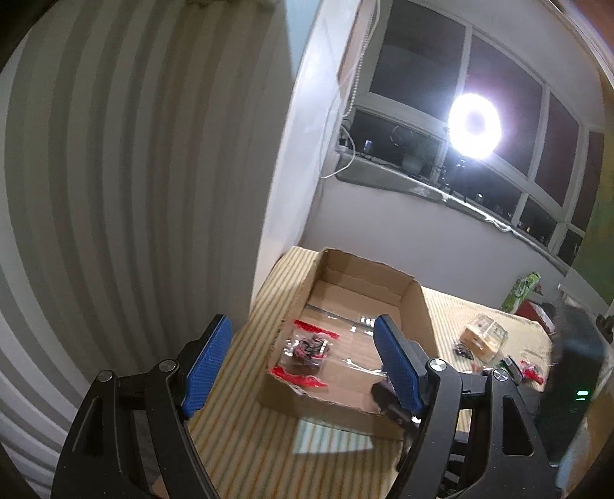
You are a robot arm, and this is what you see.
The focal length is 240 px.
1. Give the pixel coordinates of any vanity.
can't see any vanity
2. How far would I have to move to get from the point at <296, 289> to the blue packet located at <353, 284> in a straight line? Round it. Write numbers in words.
can't see any blue packet
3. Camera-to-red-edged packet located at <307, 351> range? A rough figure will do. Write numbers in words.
two hundred twenty-four millimetres
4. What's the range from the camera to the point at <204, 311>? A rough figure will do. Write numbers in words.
three hundred millimetres
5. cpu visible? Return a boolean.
false
